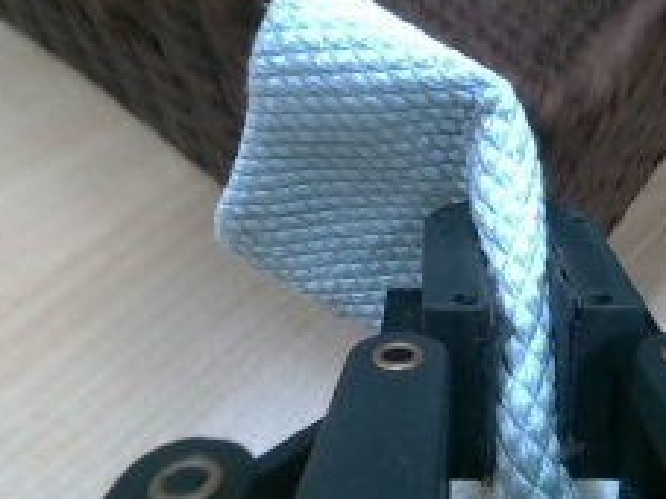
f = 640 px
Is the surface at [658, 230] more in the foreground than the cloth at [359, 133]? no
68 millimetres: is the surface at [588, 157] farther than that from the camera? yes
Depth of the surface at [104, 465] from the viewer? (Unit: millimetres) Depth: 197 millimetres.
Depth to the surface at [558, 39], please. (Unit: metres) Depth: 0.26 metres.
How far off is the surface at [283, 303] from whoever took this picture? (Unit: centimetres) 22 centimetres or so.
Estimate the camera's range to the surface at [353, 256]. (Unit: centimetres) 13 centimetres or so.
